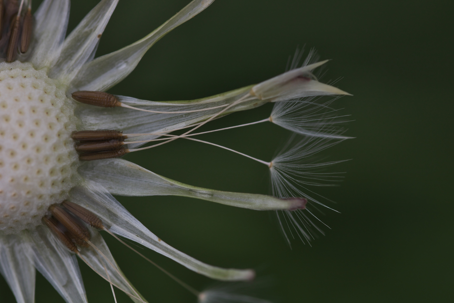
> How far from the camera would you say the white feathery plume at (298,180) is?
It's roughly 3.3 cm from the lens.
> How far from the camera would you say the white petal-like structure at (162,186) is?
It's roughly 3.3 cm from the lens.
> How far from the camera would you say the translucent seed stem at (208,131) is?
It's roughly 3.1 cm from the lens.
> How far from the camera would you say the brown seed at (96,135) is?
It's roughly 3.3 cm from the lens.
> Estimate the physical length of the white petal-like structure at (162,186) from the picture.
It comes to about 1.5 cm.
